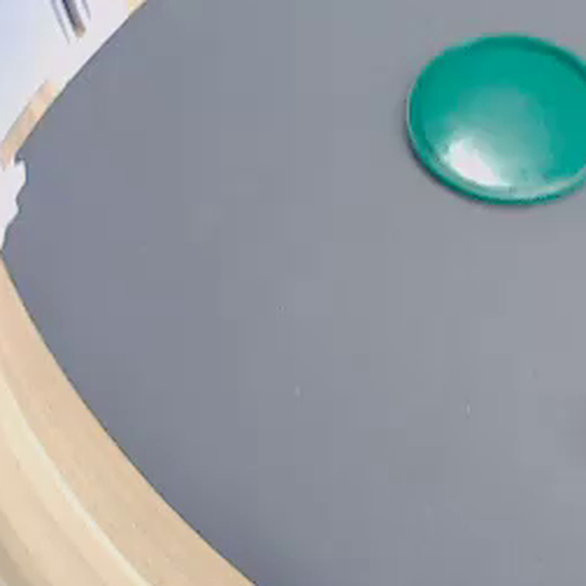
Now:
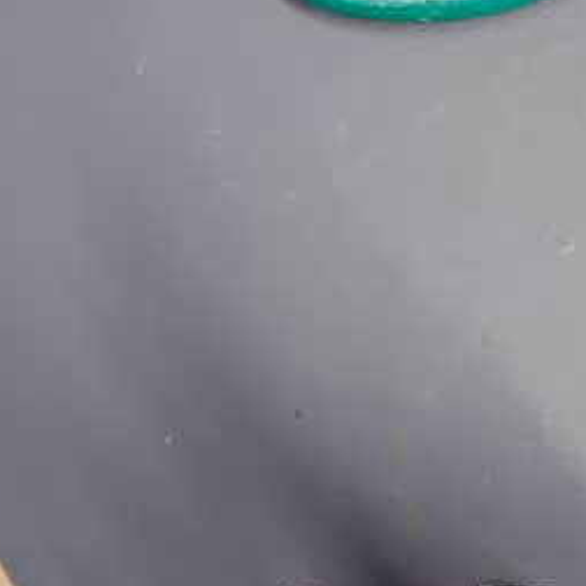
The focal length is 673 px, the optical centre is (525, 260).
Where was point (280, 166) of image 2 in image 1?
[497, 276]
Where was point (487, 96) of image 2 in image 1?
[575, 231]
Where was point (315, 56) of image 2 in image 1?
[494, 226]
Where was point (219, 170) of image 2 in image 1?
[466, 283]
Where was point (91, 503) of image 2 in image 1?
[413, 474]
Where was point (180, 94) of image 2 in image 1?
[426, 251]
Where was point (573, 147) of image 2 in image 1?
out of view
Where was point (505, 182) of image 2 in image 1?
out of view
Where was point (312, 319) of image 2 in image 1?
[532, 335]
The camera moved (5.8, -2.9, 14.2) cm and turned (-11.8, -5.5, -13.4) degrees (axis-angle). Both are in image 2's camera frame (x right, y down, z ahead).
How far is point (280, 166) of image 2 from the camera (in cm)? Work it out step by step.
Match in image 1: (497, 276)
Lens distortion: too large to triangulate
Estimated depth ≈ 10.1 cm
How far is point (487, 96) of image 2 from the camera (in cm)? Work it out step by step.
Match in image 1: (575, 231)
Lens distortion: too large to triangulate
Estimated depth ≈ 10.6 cm
